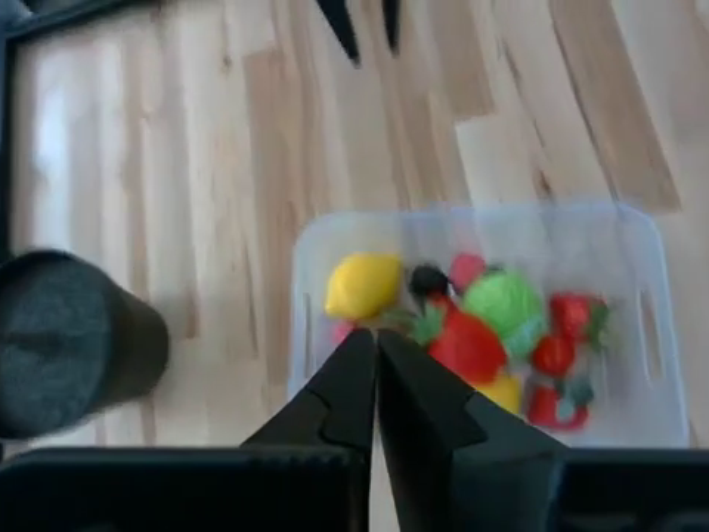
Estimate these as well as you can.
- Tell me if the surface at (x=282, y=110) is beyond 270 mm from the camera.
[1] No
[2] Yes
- 2
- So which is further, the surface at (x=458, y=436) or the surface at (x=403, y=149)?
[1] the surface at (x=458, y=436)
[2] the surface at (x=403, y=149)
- 2
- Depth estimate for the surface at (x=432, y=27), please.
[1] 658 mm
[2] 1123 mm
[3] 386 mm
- 3
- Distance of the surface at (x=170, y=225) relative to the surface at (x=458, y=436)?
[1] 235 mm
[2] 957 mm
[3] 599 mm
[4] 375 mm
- 4
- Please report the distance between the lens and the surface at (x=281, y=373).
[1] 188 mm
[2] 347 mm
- 2
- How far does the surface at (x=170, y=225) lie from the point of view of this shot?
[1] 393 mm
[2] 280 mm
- 1
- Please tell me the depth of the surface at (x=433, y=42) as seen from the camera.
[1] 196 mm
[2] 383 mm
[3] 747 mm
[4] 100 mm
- 2
